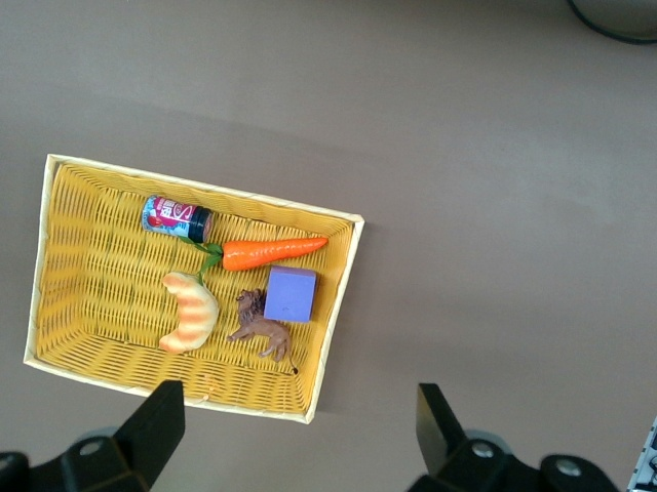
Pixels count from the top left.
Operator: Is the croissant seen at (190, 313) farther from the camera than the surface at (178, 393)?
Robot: Yes.
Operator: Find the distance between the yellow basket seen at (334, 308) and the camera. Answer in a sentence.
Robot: The yellow basket seen at (334, 308) lies at roughly 51.1 cm from the camera.
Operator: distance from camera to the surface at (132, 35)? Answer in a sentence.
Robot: The camera sees the surface at (132, 35) at a depth of 51.7 cm.
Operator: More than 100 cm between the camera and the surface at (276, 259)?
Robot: No.
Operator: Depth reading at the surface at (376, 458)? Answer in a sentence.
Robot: The range from the camera to the surface at (376, 458) is 60.7 cm.
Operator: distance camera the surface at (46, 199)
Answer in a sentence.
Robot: The surface at (46, 199) appears at a camera distance of 47.8 cm.
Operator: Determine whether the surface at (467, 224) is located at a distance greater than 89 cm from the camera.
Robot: No.
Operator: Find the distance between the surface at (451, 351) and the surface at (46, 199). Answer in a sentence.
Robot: The 3D distance between the surface at (451, 351) and the surface at (46, 199) comes to 57.6 cm.
